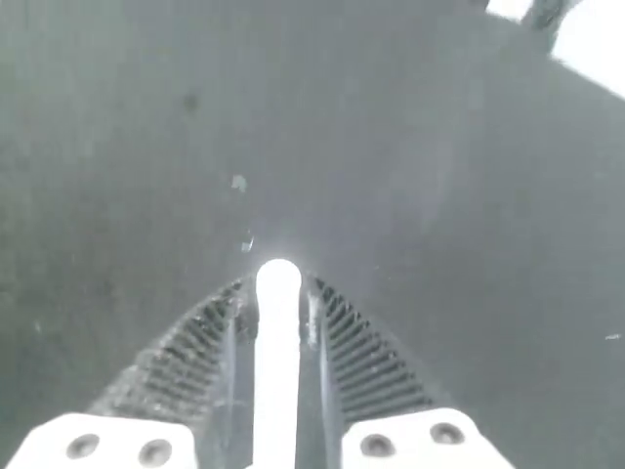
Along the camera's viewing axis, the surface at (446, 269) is 10.3 inches out.
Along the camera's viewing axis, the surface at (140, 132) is 9.2 inches out.
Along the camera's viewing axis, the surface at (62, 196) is 8.9 inches out.
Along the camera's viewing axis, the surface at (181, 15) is 9.4 inches out.
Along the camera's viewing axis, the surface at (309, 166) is 9.8 inches out.
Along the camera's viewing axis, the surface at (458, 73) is 10.6 inches out.
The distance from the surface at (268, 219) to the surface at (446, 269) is 4.3 inches.
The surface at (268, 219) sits 9.6 inches from the camera.
